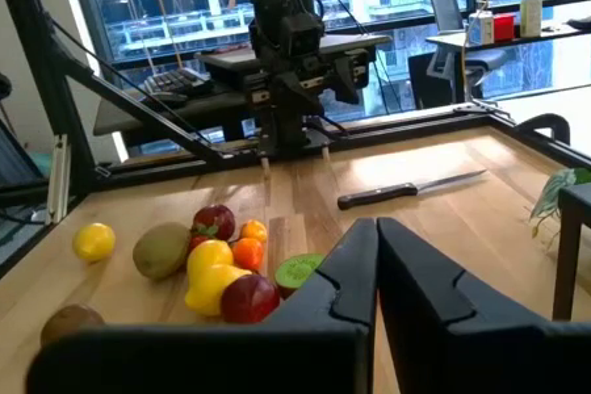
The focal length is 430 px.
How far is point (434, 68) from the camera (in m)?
3.459
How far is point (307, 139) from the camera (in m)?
0.776
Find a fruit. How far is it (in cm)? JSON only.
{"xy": [248, 297], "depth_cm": 33.6}
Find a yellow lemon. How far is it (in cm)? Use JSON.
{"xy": [93, 239], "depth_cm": 48.8}
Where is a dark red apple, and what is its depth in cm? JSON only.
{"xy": [214, 222], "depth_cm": 47.9}
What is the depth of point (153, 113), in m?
0.712
